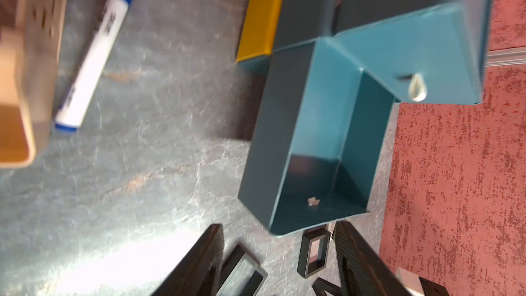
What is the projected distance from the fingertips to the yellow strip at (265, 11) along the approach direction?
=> About 189 mm, forward only.
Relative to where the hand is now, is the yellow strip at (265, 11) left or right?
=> Pretty sure it's left.
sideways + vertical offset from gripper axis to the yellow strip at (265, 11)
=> It's 16 mm to the left and 89 mm up in the gripper's frame.
